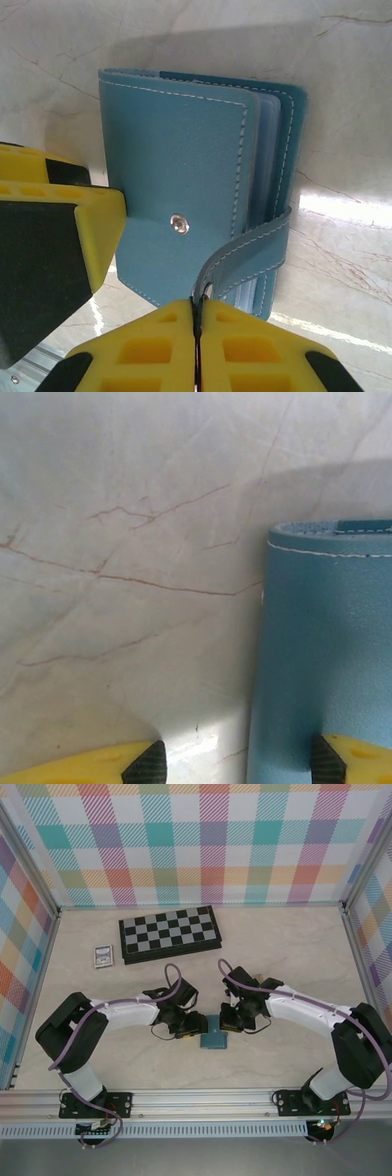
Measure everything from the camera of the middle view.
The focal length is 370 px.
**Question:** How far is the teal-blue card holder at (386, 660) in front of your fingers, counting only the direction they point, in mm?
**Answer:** 6

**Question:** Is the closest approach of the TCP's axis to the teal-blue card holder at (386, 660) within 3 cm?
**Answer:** nope

